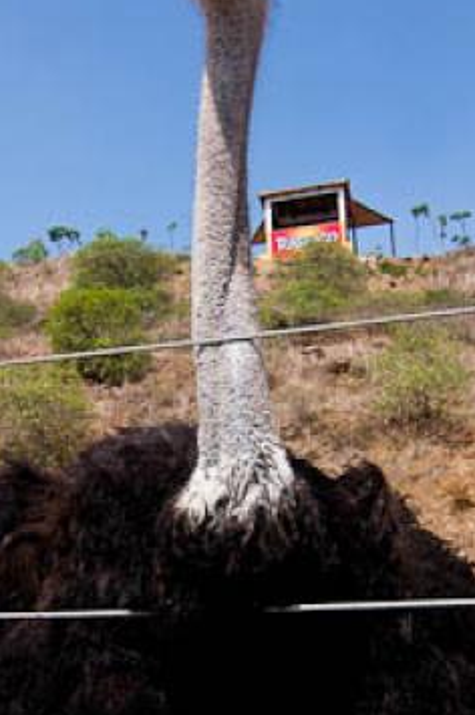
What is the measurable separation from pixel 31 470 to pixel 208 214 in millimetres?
736

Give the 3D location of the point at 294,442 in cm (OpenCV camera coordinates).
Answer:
(79, 118, 1493)

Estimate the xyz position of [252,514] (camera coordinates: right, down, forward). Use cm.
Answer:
(2, 25, 167)

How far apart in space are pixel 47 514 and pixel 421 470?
12903 millimetres

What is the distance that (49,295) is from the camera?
109 ft

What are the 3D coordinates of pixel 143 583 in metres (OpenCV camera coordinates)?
(-0.16, 0.39, 1.82)

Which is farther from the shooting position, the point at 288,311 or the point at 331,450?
the point at 288,311

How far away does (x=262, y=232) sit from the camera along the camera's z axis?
3481cm

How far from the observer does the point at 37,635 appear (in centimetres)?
188

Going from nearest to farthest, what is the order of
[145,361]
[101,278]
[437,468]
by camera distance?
[437,468]
[145,361]
[101,278]

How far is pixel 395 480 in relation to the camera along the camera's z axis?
577 inches

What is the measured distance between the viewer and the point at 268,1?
243 cm

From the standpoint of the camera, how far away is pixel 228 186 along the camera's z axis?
215 centimetres

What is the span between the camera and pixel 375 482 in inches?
78.5

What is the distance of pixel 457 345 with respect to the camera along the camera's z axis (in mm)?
17852

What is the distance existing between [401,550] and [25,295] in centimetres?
3264

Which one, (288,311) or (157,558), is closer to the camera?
(157,558)

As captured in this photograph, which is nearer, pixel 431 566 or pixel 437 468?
pixel 431 566

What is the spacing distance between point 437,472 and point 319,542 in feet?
43.1

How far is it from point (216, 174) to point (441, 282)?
102 feet

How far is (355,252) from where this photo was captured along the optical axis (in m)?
33.2

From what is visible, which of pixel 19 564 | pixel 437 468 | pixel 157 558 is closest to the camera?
pixel 157 558

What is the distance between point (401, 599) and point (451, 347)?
1574 centimetres
